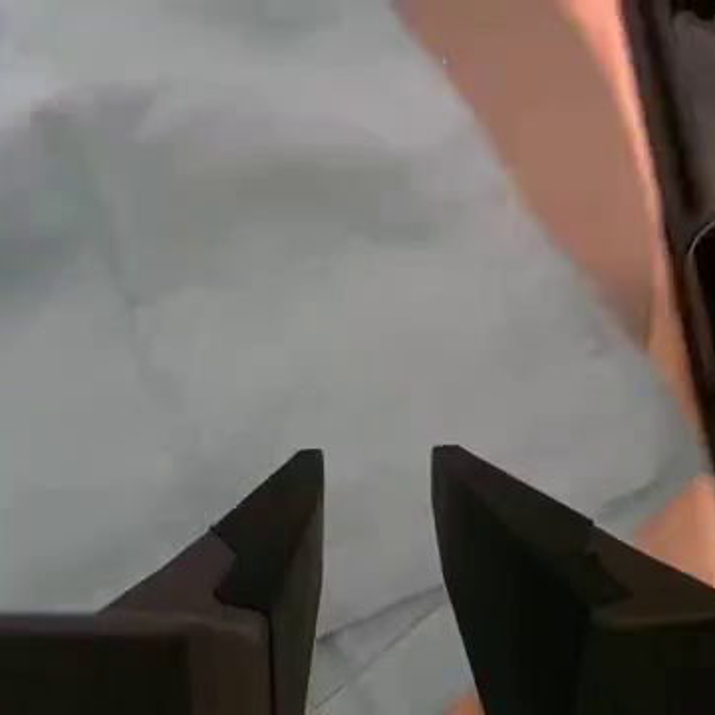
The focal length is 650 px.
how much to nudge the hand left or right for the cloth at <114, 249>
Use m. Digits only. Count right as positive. -0.06
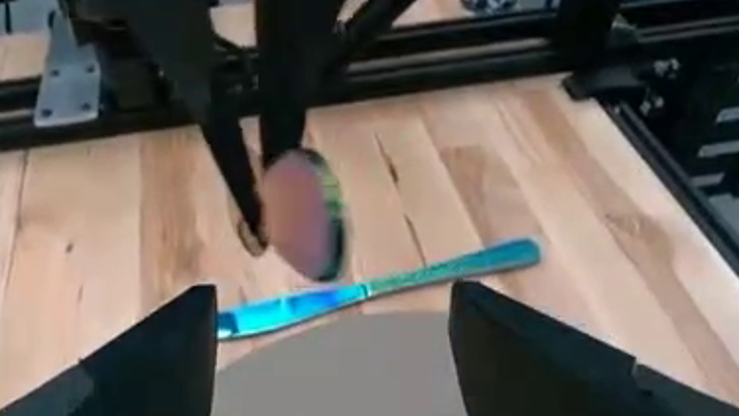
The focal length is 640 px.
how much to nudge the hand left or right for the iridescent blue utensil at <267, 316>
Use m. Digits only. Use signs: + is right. -0.02
